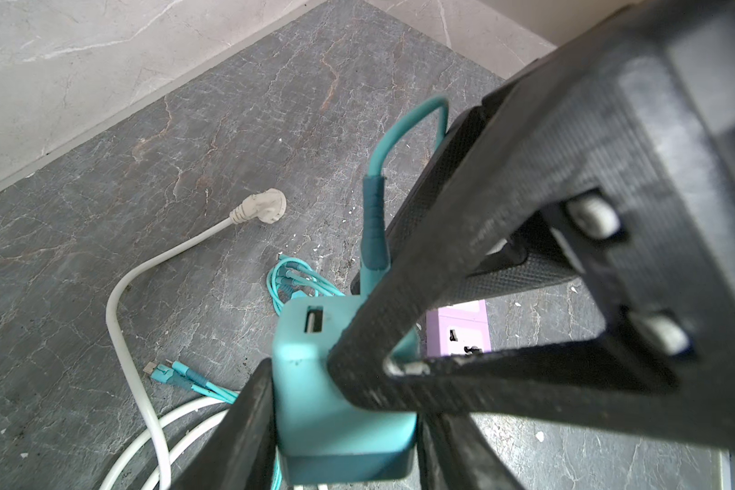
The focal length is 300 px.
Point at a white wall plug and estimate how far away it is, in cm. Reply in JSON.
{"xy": [262, 205], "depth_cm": 30.6}
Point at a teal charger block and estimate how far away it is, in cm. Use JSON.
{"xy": [328, 401], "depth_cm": 7.9}
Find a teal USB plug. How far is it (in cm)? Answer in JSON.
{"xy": [373, 226], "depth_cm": 8.5}
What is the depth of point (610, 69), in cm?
4.0
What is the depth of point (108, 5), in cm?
33.4
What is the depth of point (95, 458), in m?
0.224
